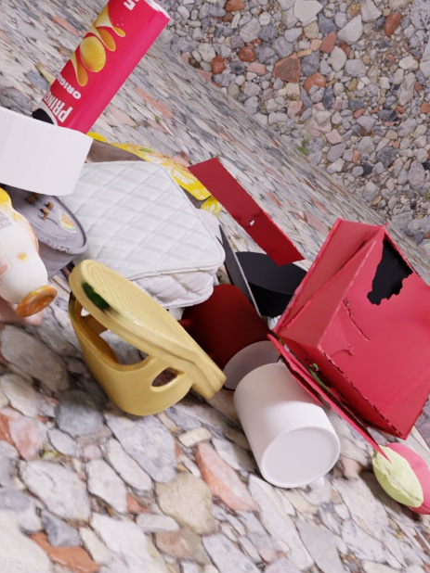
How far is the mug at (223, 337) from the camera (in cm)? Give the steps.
Edges: (216, 285), (271, 363)
Real size: about 9.5 cm
Size in the image = sqrt((271 - 216)^2 + (363 - 285)^2) = 95 px
Focal length: about 850 px
Depth = focal length * real size / size in the image = 850 * 9.5 / 95 = 85.0 cm
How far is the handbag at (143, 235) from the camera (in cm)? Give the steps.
Edges: (62, 197), (213, 289)
Real size: about 17.8 cm
Size in the image = sqrt((213 - 62)^2 + (289 - 197)^2) = 177 px
Depth = focal length * real size / size in the image = 850 * 17.8 / 177 = 85.5 cm
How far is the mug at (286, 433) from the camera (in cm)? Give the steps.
Edges: (256, 368), (313, 482)
Real size: about 11.8 cm
Size in the image = sqrt((313 - 256)^2 + (482 - 368)^2) = 127 px
Depth = focal length * real size / size in the image = 850 * 11.8 / 127 = 79.0 cm
